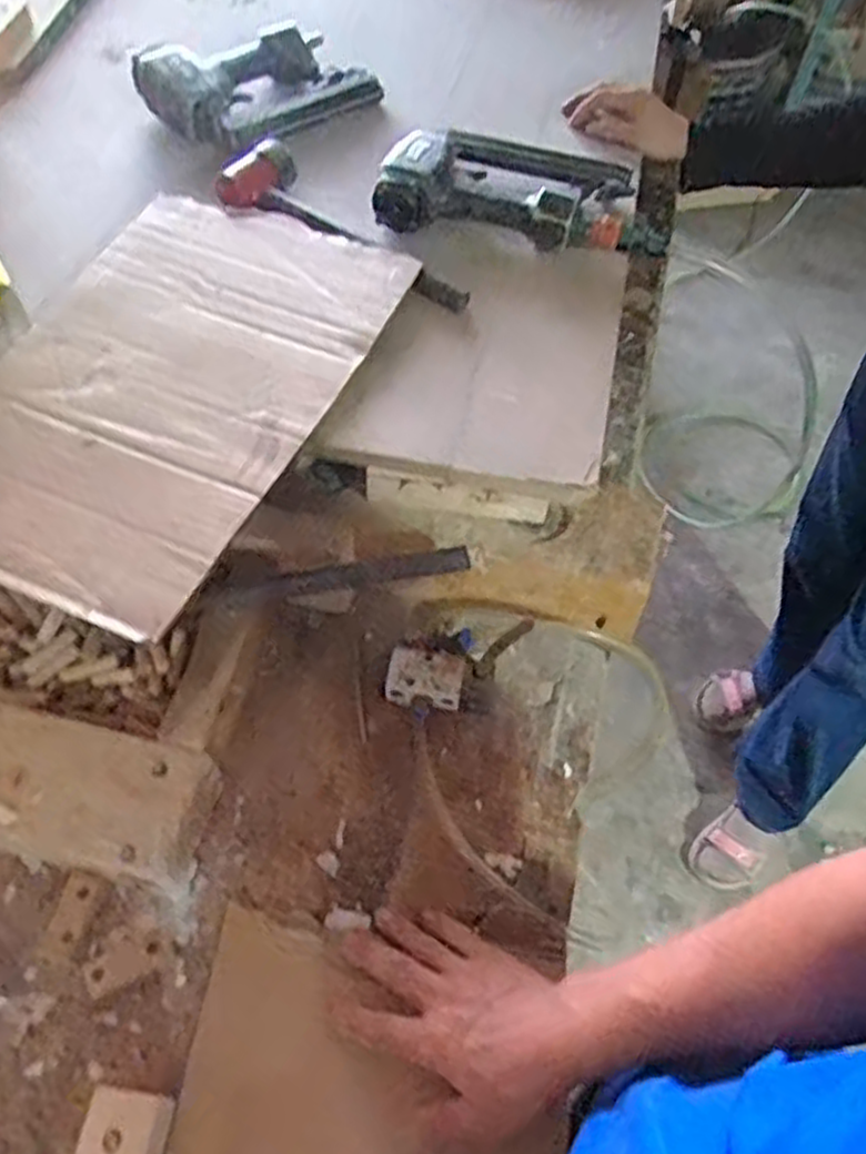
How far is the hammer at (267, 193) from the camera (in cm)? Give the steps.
Edge pixels: (216, 178), (468, 297)
Physical size across the view ≈ 27.3 cm
Size in pixels = √((468 − 216)² + (297 − 178)²) = 279 px
Focal length ≈ 830 px
Distance = focal length × physical size ÷ size in pixels = 830 × 27.3 ÷ 279 = 81.2 cm
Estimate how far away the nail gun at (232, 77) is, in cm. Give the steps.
Edge pixels: (148, 109), (368, 69)
Physical size across the view ≈ 25.8 cm
Size in pixels = √((368 − 148)² + (109 − 69)²) = 224 px
Distance = focal length × physical size ÷ size in pixels = 830 × 25.8 ÷ 224 = 95.6 cm
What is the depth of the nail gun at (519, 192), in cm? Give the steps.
Edge pixels: (371, 200), (669, 235)
Physical size across the view ≈ 31.1 cm
Size in pixels = √((669 − 371)² + (235 − 200)²) = 300 px
Distance = focal length × physical size ÷ size in pixels = 830 × 31.1 ÷ 300 = 86.0 cm
